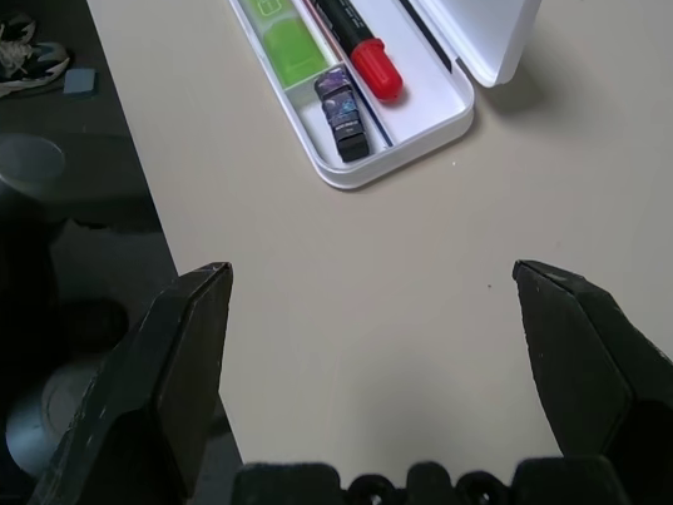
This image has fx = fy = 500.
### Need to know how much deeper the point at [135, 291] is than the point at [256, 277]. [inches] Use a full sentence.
The depth of the point at [135, 291] exceeds that of the point at [256, 277] by 31 inches.

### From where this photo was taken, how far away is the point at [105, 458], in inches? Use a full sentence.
The point at [105, 458] has a depth from the camera of 3 inches.

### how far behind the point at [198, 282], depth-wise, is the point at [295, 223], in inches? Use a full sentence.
The offset in depth of the point at [295, 223] relative to the point at [198, 282] is 5 inches.

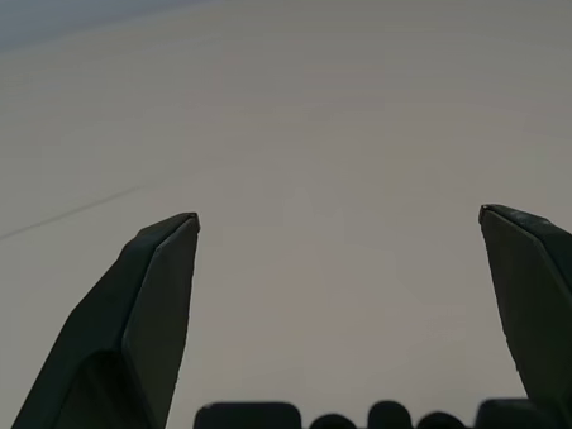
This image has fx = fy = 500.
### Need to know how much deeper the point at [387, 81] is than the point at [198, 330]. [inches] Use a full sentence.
The depth of the point at [387, 81] exceeds that of the point at [198, 330] by 10 inches.

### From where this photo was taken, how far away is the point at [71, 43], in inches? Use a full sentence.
The point at [71, 43] has a depth from the camera of 31 inches.

